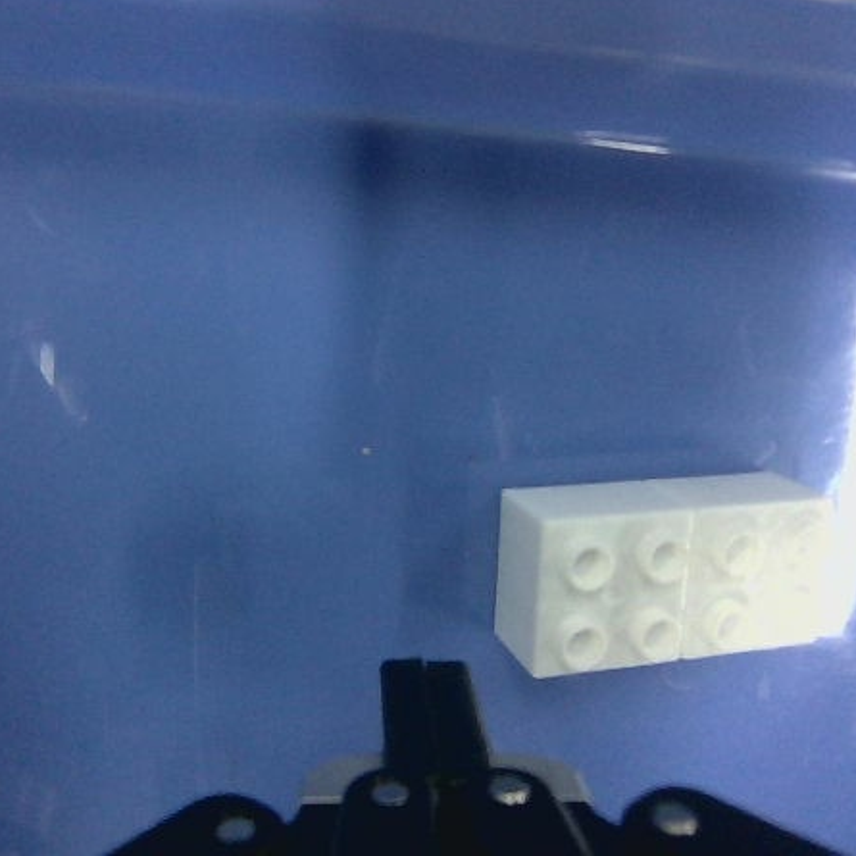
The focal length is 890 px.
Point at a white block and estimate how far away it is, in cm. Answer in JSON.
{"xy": [593, 556], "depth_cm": 16.6}
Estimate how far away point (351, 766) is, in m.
0.130
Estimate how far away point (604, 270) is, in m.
0.176
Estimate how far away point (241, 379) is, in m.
0.163
